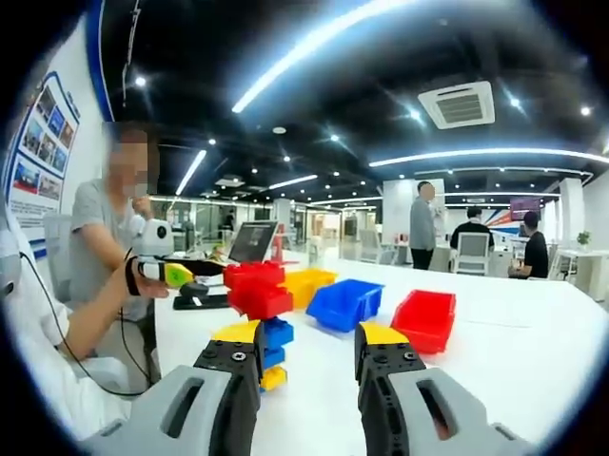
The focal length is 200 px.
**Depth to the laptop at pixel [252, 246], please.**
34.6 in

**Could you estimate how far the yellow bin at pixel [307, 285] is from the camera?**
20.5 in

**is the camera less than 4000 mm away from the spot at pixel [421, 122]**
Yes

